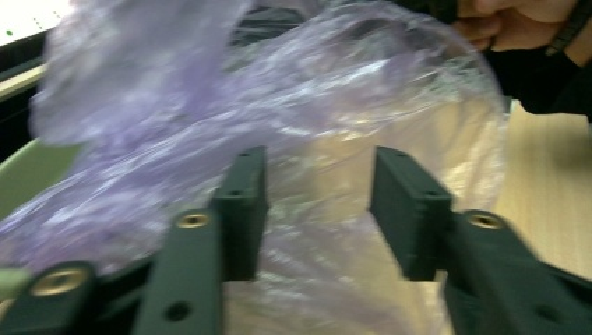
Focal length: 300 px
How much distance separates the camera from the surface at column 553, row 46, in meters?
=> about 0.216 meters
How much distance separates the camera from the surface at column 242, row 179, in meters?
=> about 0.087 meters
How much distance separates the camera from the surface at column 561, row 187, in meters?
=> about 0.302 meters
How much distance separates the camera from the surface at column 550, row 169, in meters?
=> about 0.322 meters
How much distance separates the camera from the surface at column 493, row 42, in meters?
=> about 0.222 meters
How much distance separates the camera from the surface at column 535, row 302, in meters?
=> about 0.048 meters
